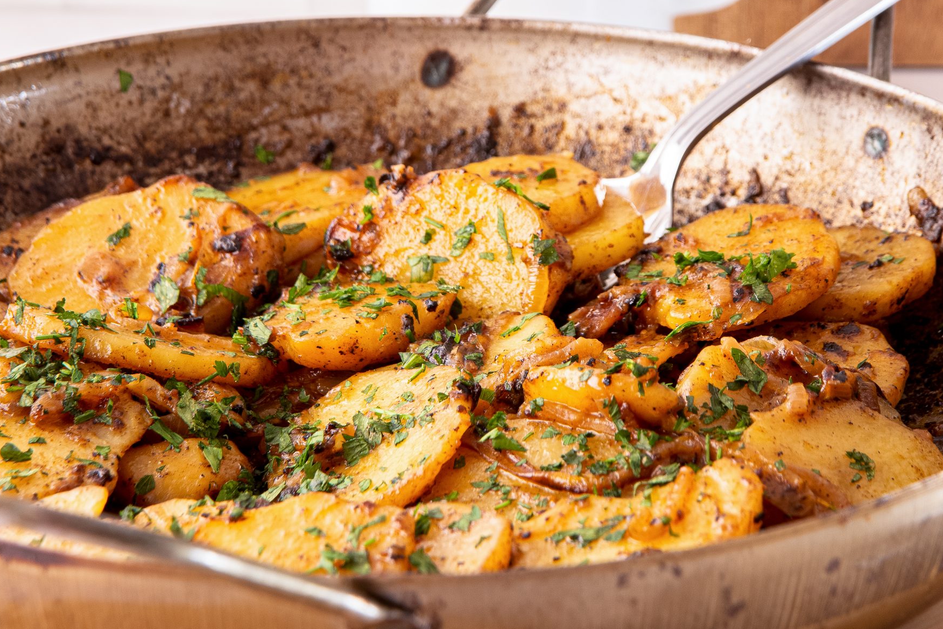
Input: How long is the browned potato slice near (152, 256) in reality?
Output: 6.5 centimeters
